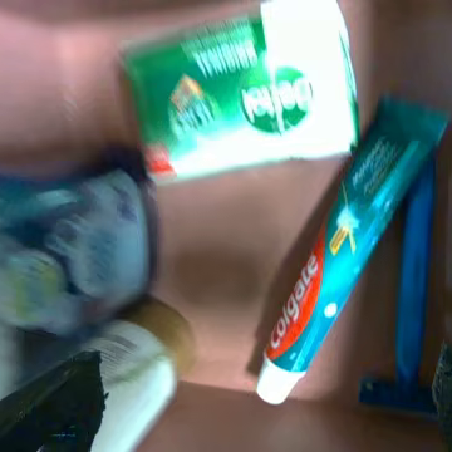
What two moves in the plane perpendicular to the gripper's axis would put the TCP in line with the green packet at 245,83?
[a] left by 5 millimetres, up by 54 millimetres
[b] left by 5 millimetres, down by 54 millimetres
[a] left by 5 millimetres, up by 54 millimetres

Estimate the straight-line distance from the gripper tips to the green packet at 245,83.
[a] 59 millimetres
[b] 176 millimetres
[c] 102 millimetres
[c] 102 millimetres

